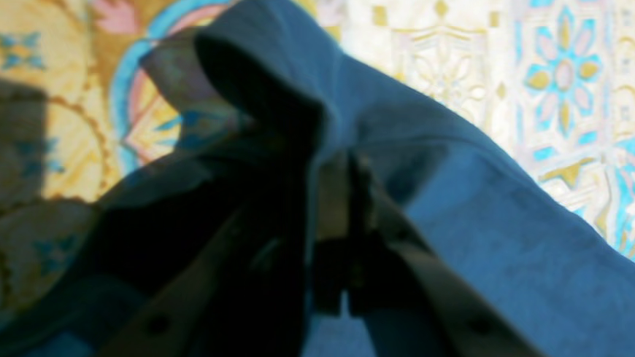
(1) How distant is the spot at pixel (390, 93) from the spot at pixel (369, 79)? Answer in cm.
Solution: approximately 1.0 centimetres
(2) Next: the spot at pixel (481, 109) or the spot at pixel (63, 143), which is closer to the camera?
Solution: the spot at pixel (63, 143)
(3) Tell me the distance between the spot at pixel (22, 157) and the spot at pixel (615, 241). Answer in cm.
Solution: approximately 30.2 centimetres
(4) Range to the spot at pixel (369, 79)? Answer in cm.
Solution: approximately 15.3 centimetres
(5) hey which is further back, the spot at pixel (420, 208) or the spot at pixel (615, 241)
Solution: the spot at pixel (615, 241)
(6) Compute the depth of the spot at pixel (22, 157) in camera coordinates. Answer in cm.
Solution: approximately 11.0 centimetres
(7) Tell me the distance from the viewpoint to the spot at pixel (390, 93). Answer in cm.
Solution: approximately 15.5 centimetres
